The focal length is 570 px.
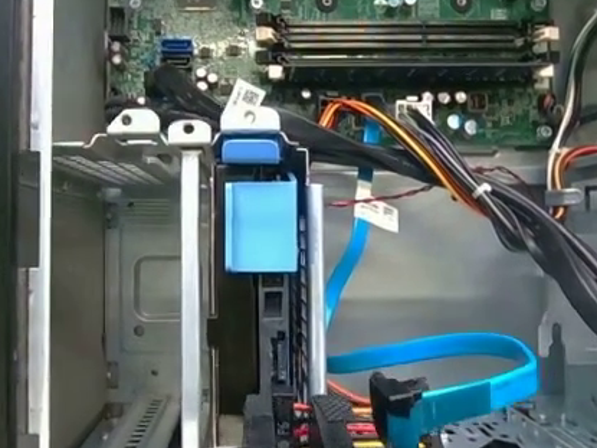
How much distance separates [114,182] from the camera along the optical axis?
28.2cm

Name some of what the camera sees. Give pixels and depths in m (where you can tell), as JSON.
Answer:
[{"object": "blue data cable", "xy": [450, 345]}, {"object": "disk", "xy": [261, 226], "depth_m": 0.166}]

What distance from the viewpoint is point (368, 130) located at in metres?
0.28

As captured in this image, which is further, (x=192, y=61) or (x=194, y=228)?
(x=192, y=61)

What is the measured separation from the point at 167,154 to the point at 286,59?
0.12 m

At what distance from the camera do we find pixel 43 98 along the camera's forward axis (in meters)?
0.15

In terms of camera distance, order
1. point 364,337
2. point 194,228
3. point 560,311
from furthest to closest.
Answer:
point 364,337, point 560,311, point 194,228

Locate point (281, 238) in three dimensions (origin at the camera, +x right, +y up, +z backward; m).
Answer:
(-0.005, -0.004, -0.167)

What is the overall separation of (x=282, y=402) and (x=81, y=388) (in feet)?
0.41

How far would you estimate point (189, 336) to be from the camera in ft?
0.55

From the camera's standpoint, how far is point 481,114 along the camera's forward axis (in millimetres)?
316

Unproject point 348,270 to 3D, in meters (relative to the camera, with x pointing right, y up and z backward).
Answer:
(0.022, -0.020, -0.258)

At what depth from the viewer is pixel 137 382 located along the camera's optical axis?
311mm

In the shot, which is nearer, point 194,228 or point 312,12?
point 194,228

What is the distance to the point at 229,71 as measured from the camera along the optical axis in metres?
0.30

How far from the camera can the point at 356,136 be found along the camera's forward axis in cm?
29.0

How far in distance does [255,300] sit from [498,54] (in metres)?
0.22

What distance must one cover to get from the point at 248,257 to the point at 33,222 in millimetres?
60
